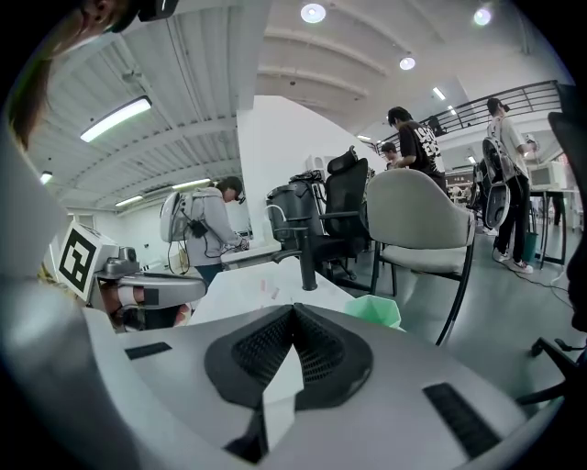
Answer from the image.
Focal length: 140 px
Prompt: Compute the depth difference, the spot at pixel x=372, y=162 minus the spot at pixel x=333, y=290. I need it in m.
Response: By about 3.34 m.

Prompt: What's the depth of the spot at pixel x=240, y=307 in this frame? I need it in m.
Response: Its depth is about 0.35 m.

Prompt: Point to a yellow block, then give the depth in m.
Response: I can't see the yellow block here.

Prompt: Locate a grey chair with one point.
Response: x=422, y=225

